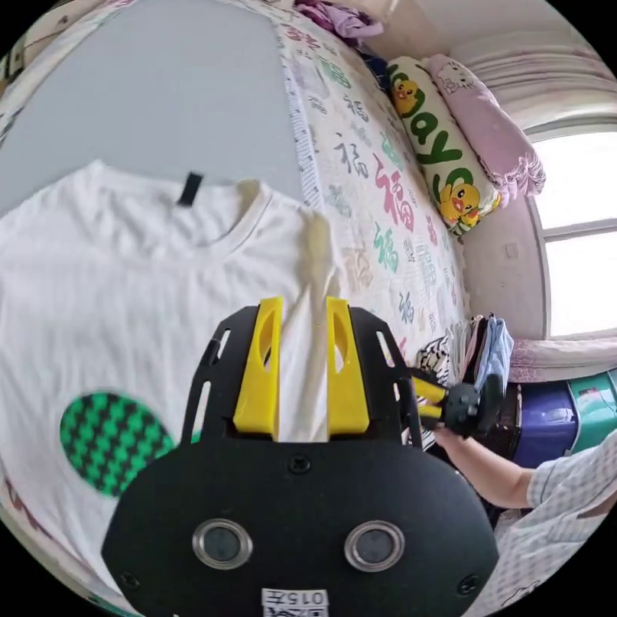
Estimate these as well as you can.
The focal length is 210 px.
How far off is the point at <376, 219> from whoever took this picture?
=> About 462 mm
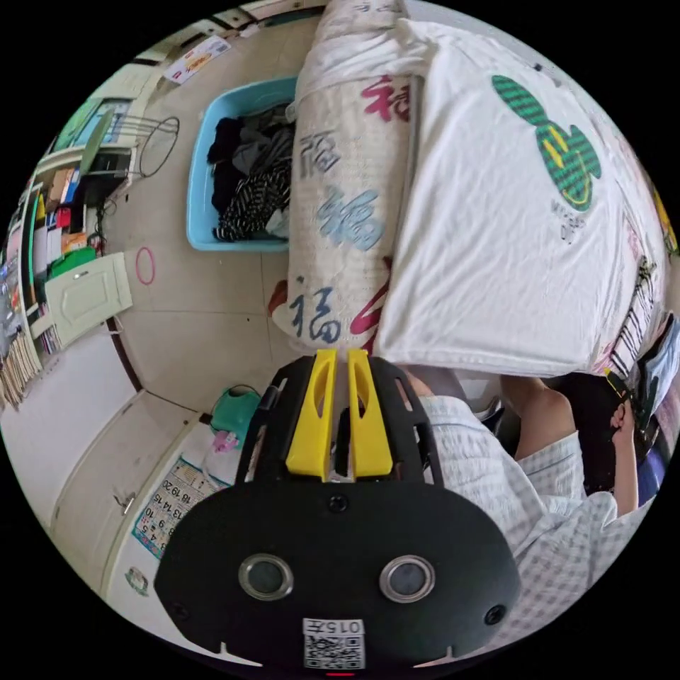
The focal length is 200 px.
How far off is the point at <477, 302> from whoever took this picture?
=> About 249 mm
